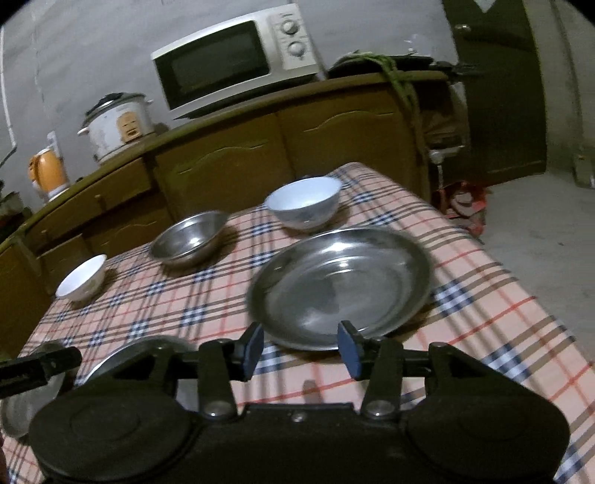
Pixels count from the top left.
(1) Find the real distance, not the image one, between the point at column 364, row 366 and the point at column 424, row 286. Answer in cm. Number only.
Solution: 18.4
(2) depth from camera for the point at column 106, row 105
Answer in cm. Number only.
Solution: 69.1
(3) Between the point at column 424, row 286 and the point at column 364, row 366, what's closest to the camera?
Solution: point at column 364, row 366
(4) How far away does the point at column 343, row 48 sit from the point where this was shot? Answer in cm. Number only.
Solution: 93.6
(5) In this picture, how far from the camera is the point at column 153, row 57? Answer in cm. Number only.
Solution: 57.9
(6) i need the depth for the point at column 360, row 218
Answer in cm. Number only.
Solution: 45.3
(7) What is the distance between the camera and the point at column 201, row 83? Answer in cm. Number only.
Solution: 65.6
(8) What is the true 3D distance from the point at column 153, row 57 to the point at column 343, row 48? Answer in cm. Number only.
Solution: 79.5
